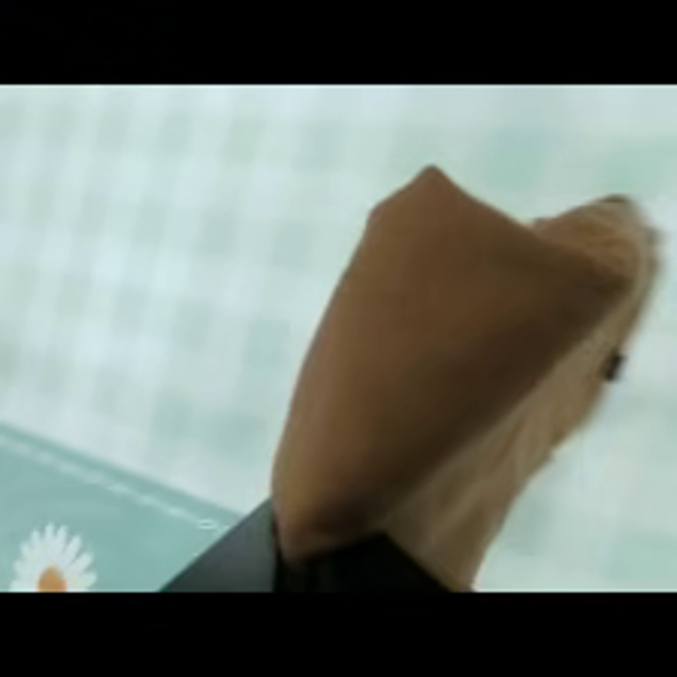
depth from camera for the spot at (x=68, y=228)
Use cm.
69.0 centimeters, roughly.
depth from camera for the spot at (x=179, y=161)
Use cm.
62.6 centimeters, roughly.
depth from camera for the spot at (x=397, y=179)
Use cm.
51.9 centimeters, roughly.
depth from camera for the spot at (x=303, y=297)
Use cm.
55.3 centimeters, roughly.
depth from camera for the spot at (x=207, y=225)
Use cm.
60.6 centimeters, roughly.
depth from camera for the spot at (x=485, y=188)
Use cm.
48.5 centimeters, roughly.
